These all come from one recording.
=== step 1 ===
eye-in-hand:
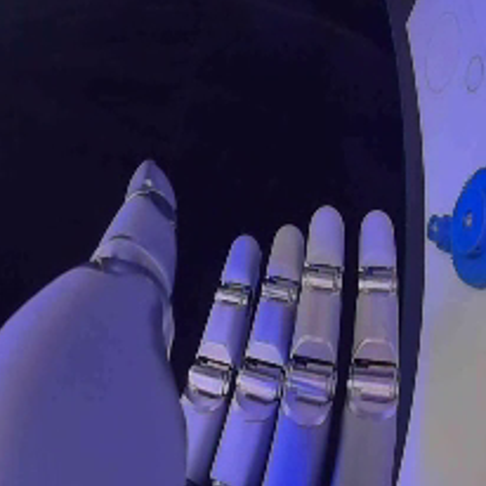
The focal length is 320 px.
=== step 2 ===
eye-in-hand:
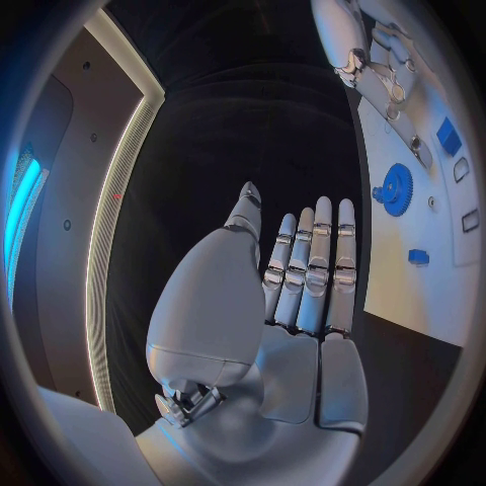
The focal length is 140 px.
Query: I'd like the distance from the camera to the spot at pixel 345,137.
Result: about 502 millimetres
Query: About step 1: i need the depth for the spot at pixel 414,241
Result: about 270 millimetres
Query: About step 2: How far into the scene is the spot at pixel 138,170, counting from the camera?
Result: about 830 millimetres
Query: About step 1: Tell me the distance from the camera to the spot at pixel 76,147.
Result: about 587 millimetres
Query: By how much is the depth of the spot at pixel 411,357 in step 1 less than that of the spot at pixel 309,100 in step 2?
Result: 335 millimetres
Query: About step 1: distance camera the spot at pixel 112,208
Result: about 558 millimetres
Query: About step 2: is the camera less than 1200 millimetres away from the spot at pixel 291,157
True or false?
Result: true
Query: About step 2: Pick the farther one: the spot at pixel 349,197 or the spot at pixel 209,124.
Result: the spot at pixel 209,124
